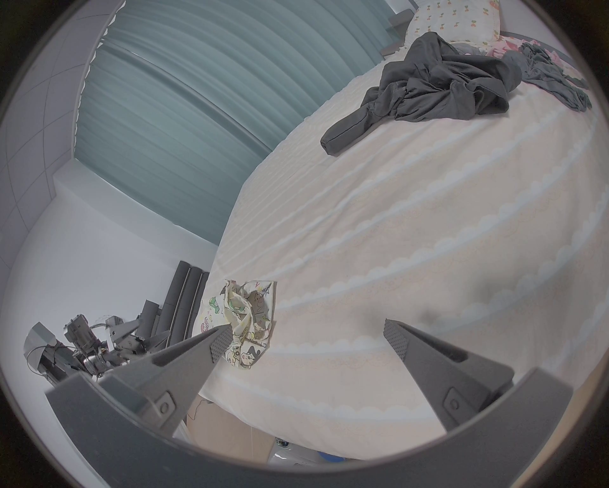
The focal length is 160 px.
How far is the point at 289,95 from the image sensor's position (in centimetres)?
103.5

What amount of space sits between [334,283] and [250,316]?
0.567 feet

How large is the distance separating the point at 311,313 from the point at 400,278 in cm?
13.3

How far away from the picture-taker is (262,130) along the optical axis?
1251mm

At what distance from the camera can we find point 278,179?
661mm

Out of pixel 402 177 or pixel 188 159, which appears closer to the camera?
pixel 402 177

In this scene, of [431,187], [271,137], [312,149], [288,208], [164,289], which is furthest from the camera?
[164,289]

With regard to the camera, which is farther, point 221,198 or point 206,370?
point 221,198

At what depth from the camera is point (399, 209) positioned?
0.202 m

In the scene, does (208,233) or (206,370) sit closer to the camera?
(206,370)

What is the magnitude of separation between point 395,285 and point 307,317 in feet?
0.436

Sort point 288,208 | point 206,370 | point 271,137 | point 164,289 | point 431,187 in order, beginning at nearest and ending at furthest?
point 206,370
point 431,187
point 288,208
point 271,137
point 164,289

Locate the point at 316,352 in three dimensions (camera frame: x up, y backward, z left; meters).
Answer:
(-0.143, -0.191, -0.015)

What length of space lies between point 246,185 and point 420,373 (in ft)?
4.542

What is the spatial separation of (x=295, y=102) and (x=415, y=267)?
4.973 feet

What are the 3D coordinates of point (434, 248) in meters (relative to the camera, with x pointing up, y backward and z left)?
(-0.005, -0.150, -0.142)

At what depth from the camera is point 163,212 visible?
173.9 cm

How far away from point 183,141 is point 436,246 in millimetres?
1970

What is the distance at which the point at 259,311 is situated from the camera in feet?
0.975

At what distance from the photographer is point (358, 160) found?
320mm

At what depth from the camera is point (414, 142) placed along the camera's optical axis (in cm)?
22.6

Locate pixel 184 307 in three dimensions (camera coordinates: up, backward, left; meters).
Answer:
(-0.757, -1.600, 1.435)

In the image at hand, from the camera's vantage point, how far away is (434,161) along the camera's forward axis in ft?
0.607
